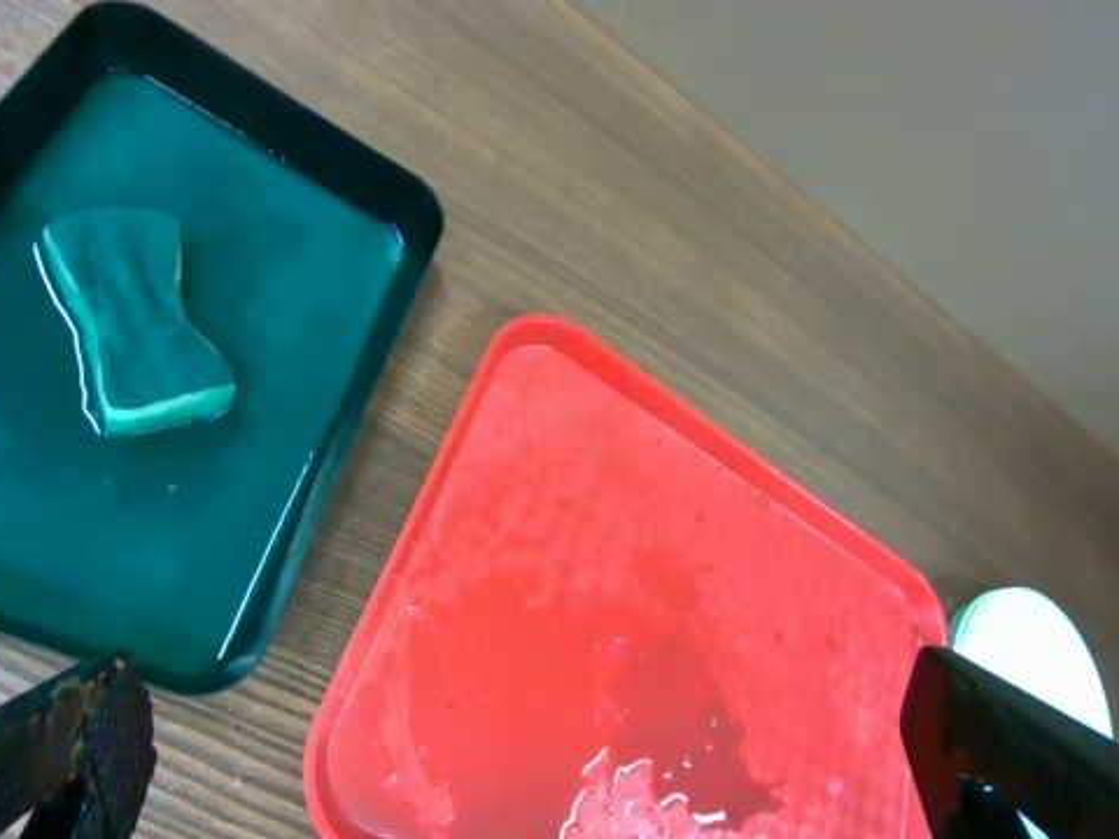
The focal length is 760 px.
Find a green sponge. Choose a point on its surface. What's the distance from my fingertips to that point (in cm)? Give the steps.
Where the fingertips would meet: pixel (520, 690), depth ~ 9.5 cm
Green sponge: pixel (157, 374), depth ~ 31.0 cm
Ahead = object depth - fingertip depth = 31.0 - 9.5 = 21.5 cm
Right of the fingertips ~ -15.2 cm
Down from the fingertips ~ -5.4 cm
Distance = sqrt(ahead**2 + right**2 + down**2) = sqrt(21.5**2 + (-15.2)**2 + (-5.4)**2) = 26.9 cm
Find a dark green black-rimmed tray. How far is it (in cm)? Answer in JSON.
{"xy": [94, 544], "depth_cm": 30.7}
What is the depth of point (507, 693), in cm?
37.9
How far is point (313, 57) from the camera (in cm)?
43.4
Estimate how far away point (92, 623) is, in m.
0.299
